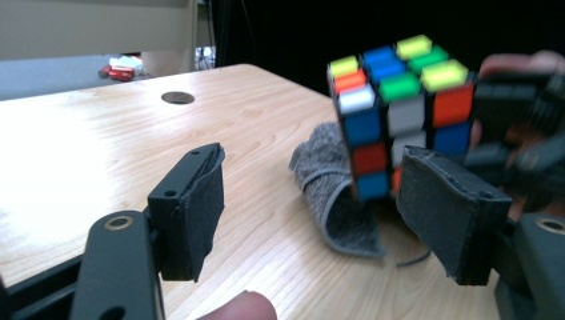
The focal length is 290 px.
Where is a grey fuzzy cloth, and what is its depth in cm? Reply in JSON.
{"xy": [345, 222], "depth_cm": 27.5}
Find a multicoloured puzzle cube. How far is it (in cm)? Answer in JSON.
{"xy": [401, 86], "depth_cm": 13.4}
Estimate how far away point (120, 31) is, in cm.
145.5
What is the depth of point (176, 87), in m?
0.472
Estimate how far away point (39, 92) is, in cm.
155.3
